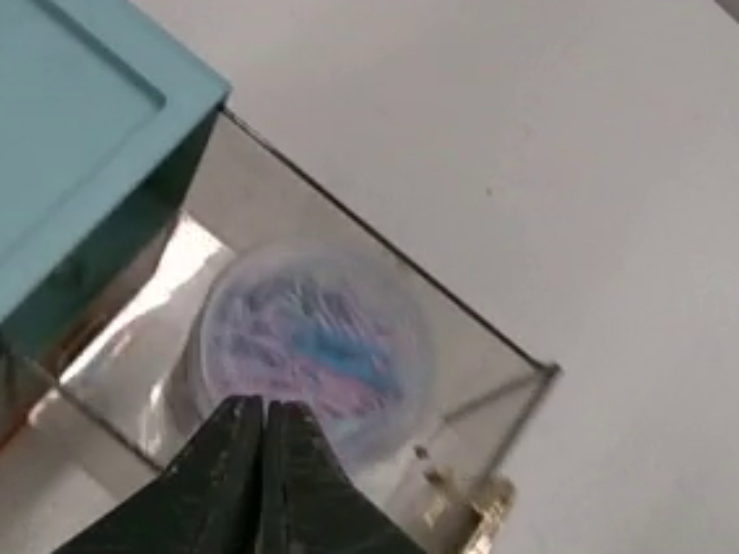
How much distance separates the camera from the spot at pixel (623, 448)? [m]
Close to 0.412 metres.
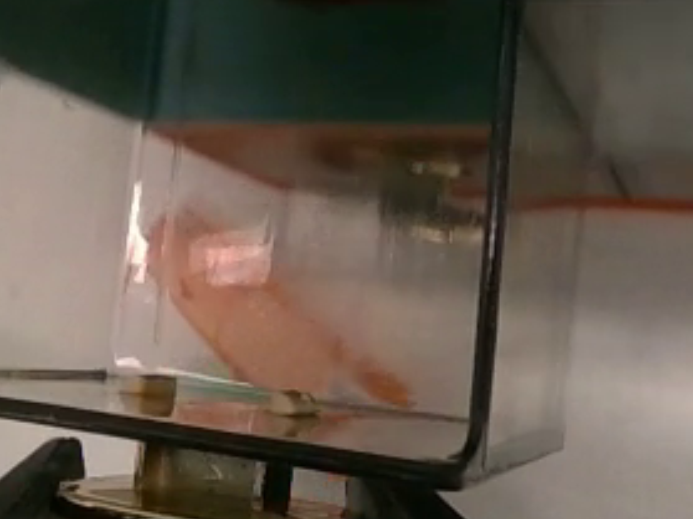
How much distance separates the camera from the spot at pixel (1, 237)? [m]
Close to 0.150 metres.
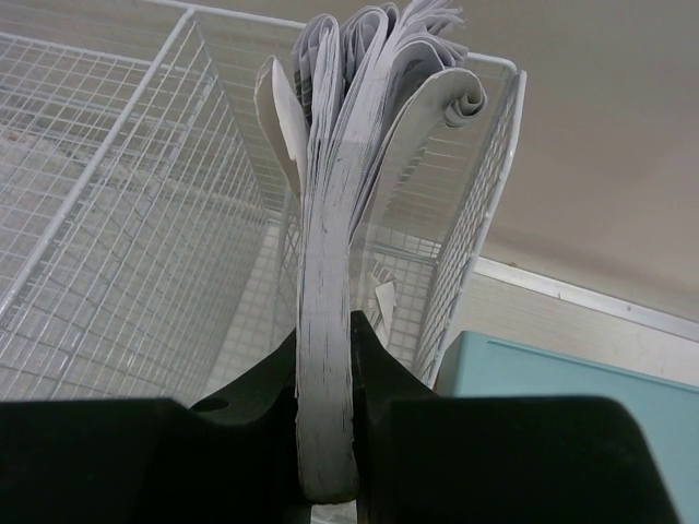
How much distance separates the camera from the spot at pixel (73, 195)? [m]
Close to 0.180 metres.
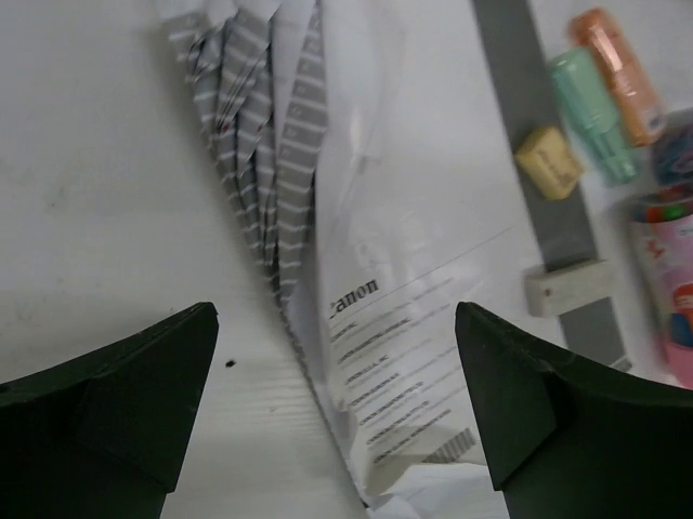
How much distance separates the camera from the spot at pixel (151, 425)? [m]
Close to 0.101 metres.
